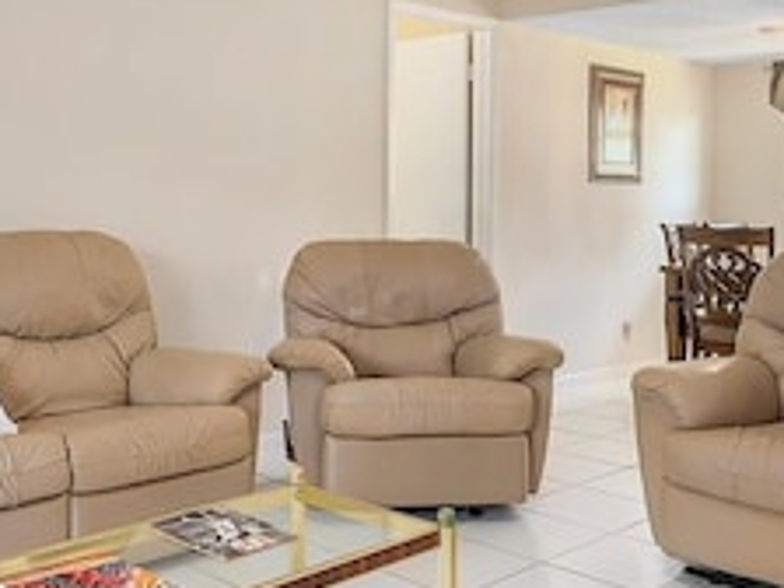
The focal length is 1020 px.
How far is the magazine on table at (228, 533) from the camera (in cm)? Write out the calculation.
Endpoints: (159, 520), (281, 545)
Actual size ≈ 28.6 cm
Size in the image = √((281 − 159)² + (545 − 520)²) = 125 px
Depth = focal length × actual size / size in the image = 1020 × 28.6 / 125 = 233.4 cm
